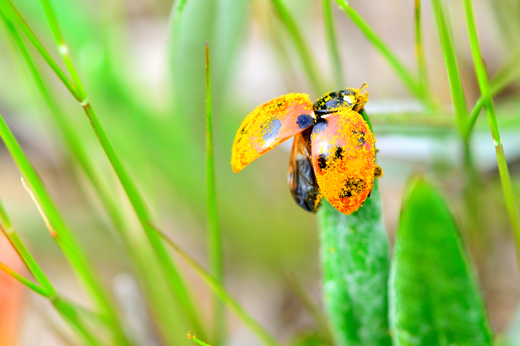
the green grass blade located at <212, 208> observed depth: 0.037 m.
